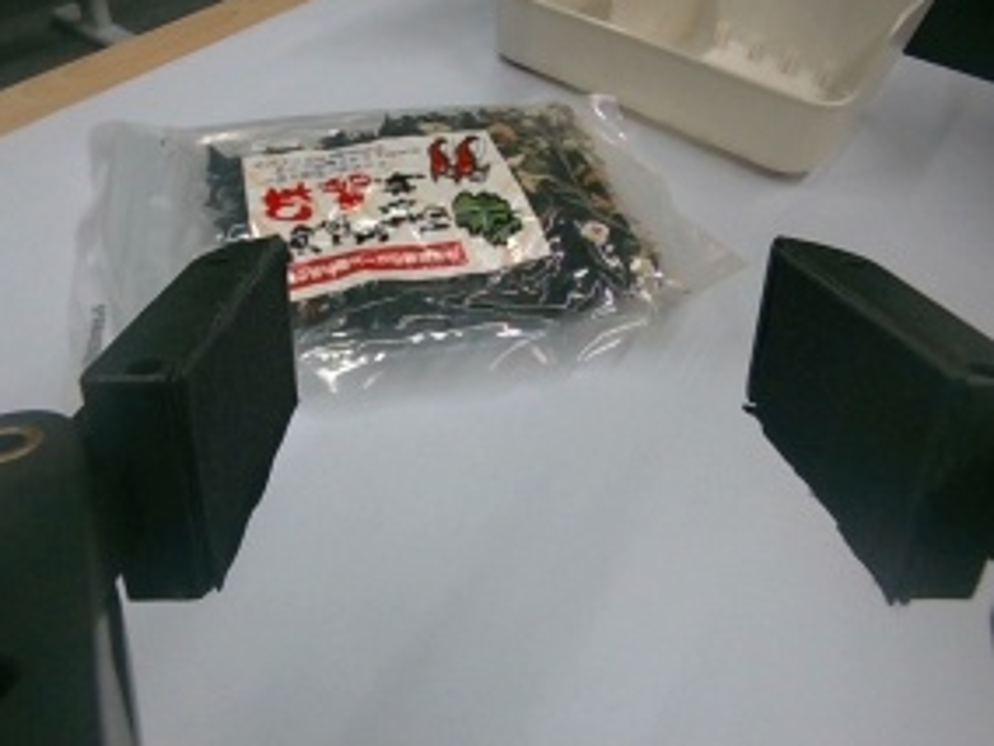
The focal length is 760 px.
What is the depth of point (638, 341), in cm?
32.6
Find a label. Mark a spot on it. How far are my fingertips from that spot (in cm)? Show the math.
Where the fingertips would meet: at (508, 293), depth ≈ 10.8 cm
Label: at (407, 208), depth ≈ 33.3 cm
Ahead = object depth - fingertip depth = 33.3 - 10.8 = 22.5 cm
Right of the fingertips ≈ -3.4 cm
Down from the fingertips ≈ -4.7 cm
Straight-line distance = √(ahead² + right² + down²) = √(22.5² + (-3.4)² + (-4.7)²) = 23.2 cm
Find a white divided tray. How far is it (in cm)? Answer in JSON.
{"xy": [740, 29], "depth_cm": 50.9}
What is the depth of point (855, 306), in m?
0.086
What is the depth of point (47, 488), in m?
0.065
